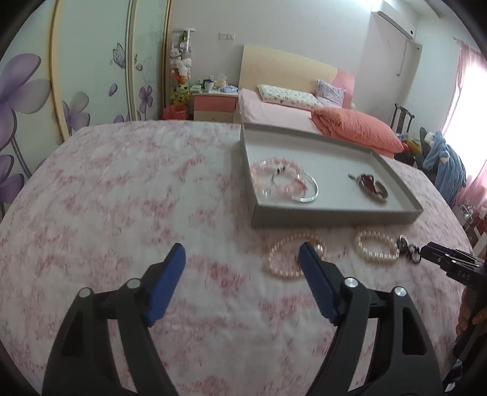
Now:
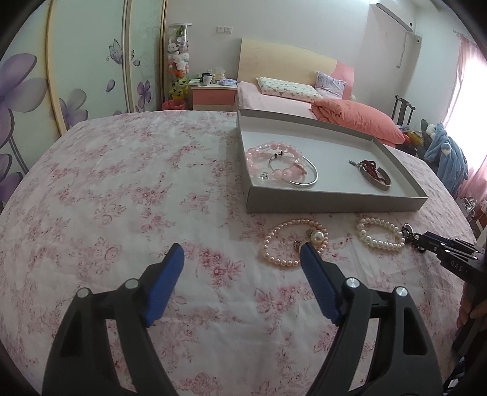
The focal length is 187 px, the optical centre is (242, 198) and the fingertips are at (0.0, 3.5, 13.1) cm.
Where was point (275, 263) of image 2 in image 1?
[278, 275]
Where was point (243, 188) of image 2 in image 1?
[247, 203]
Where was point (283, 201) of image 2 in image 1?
[285, 216]
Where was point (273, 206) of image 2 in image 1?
[276, 222]
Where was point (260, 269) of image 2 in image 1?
[264, 281]
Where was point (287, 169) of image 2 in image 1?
[289, 185]
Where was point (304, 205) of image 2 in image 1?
[305, 220]
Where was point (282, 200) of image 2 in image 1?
[284, 215]
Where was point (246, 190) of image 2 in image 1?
[251, 206]
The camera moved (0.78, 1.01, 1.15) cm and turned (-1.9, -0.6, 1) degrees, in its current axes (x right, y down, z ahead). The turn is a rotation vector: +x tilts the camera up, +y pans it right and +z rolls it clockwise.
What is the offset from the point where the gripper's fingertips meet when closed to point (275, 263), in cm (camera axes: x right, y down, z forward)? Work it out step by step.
In image 1: (278, 275)
Lens distortion: small
Without the rotation = (278, 275) rotated by (1.9, 0.6, -1) degrees = (281, 267)
Parallax in x = 281 - 275 = 6 px, too small to triangulate
Depth: about 15.3 cm
Right of the camera: about 2.8 cm
Down from the camera: about 5.6 cm
From the fingertips = (right, down, depth) - fingertips = (2.8, 5.6, 15.3) - (0.0, 3.5, 13.1) = (2.8, 2.1, 2.2) cm
Between the fingers? no
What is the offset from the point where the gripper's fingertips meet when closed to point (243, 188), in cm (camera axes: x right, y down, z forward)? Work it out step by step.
In image 1: (247, 203)
Lens distortion: small
Without the rotation = (247, 203) rotated by (1.9, 0.6, -1) degrees = (249, 197)
Parallax in y = 197 - 188 = 9 px, too small to triangulate
Depth: about 20.4 cm
Right of the camera = (x - centre x) * depth / focal length = (243 - 242) * 20.4 / 187 = 0.1 cm
Down from the camera = (y - centre y) * depth / focal length = (188 - 198) * 20.4 / 187 = -1.1 cm
From the fingertips = (right, down, depth) - fingertips = (0.1, -1.1, 20.4) - (0.0, 3.5, 13.1) = (0.1, -4.6, 7.3) cm
Between the fingers? no
